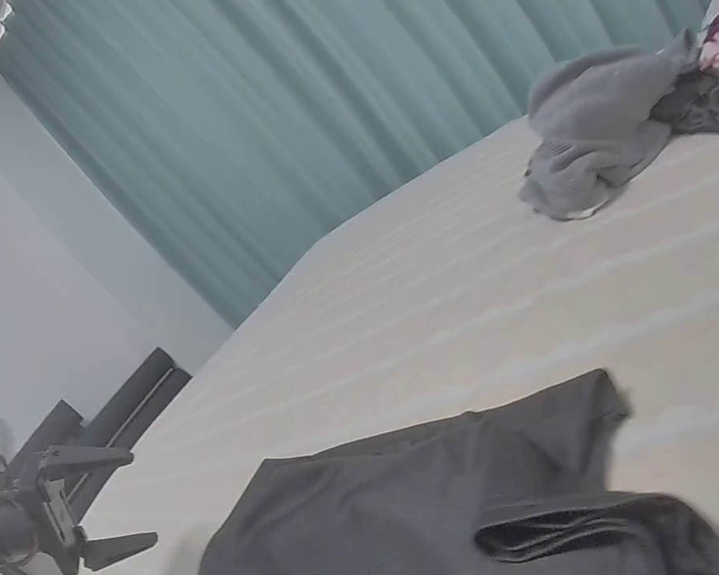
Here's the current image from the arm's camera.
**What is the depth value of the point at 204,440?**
~22.9 in.

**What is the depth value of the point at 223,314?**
~110.2 in.

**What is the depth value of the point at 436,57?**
~58.2 in.

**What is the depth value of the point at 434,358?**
~12.8 in.

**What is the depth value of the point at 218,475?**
~17.1 in.

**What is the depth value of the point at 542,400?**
~7.4 in.

